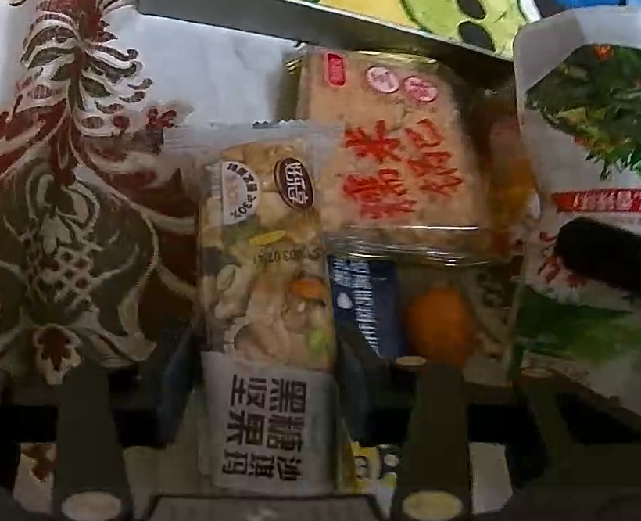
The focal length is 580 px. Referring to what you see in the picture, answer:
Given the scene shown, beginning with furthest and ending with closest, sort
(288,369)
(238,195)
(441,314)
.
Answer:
1. (441,314)
2. (238,195)
3. (288,369)

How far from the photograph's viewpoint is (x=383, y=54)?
257 millimetres

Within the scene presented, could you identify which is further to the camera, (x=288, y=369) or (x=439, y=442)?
(x=288, y=369)

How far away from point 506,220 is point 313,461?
143 millimetres

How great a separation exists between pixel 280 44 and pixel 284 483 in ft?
0.659

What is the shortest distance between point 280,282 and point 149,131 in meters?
0.101

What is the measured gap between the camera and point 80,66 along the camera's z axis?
207 mm

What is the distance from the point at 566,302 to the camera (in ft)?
0.611

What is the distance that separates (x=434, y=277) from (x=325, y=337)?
0.090 metres

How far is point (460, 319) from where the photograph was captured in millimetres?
218

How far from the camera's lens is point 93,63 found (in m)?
0.221

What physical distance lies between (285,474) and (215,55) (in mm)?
186

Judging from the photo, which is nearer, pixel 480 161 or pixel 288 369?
pixel 288 369

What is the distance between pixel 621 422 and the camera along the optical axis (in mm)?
79

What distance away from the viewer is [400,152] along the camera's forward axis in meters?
0.230

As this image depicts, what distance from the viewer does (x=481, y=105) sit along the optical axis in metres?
0.269

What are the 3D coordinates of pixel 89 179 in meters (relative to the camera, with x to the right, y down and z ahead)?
(-0.085, -0.029, 0.201)

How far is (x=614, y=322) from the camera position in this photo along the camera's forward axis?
0.574ft

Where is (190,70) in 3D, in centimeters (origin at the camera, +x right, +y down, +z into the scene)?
(-5.6, -8.1, 23.6)

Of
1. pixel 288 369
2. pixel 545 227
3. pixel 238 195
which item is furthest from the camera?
pixel 545 227

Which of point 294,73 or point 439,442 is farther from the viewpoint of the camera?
point 294,73

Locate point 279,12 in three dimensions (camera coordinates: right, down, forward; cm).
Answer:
(-1.7, -11.0, 24.0)

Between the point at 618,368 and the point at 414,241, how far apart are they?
91mm
